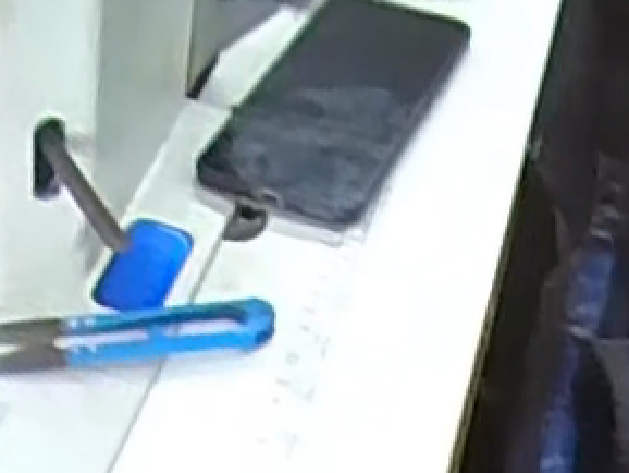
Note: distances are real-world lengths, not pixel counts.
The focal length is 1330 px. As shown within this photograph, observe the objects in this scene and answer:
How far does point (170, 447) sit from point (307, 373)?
0.060 m

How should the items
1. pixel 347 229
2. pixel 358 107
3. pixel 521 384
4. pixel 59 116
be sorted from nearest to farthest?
pixel 59 116 < pixel 347 229 < pixel 358 107 < pixel 521 384

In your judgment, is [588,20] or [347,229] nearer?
[347,229]

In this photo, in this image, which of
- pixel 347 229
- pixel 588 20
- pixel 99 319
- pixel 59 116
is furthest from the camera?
pixel 588 20

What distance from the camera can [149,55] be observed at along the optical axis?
0.804 meters

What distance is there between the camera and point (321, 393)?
1.662 ft

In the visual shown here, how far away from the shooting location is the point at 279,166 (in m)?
0.602

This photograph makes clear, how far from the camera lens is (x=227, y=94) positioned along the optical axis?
66.5cm

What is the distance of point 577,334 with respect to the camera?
2.619 ft

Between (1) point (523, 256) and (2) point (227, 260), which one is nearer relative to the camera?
(2) point (227, 260)

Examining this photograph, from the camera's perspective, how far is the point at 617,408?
0.608 metres

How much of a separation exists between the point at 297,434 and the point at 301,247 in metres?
0.096

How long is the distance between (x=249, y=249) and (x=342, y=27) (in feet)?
0.587

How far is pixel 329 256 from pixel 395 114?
12.5 centimetres

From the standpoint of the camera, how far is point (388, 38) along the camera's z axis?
698mm

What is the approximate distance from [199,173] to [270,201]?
0.114 feet

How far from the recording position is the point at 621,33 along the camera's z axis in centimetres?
76.7

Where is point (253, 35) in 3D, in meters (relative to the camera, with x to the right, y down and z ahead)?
(-0.032, -0.105, 0.708)

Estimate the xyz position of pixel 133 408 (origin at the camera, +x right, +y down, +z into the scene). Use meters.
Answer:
(-0.067, 0.064, 0.497)

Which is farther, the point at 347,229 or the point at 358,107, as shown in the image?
the point at 358,107

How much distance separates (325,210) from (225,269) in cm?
5.7

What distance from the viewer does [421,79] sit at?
2.255ft

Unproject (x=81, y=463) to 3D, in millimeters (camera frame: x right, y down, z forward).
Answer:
(-83, 81, 477)
